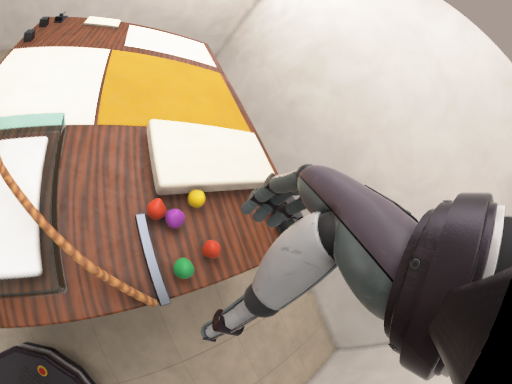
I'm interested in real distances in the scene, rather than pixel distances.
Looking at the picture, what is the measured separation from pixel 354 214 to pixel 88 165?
58.4 centimetres

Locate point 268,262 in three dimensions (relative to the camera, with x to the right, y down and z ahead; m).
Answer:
(0.006, 0.033, 0.090)

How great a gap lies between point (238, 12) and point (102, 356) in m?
3.503

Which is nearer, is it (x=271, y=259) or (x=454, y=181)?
(x=271, y=259)

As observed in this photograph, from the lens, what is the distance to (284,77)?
1.701 meters

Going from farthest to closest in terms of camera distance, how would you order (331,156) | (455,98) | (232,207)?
(331,156)
(455,98)
(232,207)

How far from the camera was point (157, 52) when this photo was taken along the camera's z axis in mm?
833

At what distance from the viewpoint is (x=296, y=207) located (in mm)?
203

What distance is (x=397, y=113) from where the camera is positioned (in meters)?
1.056

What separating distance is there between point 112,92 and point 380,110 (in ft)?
4.978

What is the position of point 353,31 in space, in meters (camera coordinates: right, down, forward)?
(0.789, -1.299, 1.143)

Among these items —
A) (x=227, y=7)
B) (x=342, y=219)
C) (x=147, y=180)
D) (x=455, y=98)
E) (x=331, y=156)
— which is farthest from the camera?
(x=227, y=7)

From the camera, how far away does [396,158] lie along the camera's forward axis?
1.105 metres

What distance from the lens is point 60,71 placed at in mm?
413

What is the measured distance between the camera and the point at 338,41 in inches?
49.53

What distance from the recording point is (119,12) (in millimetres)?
1253

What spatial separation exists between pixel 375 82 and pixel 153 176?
4.888 ft

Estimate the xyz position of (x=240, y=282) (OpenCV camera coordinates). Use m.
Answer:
(-0.108, 0.628, 1.310)

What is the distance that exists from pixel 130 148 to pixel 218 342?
1.156 metres

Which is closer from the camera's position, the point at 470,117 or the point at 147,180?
the point at 147,180

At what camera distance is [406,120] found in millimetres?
1018

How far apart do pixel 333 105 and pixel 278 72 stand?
717 millimetres
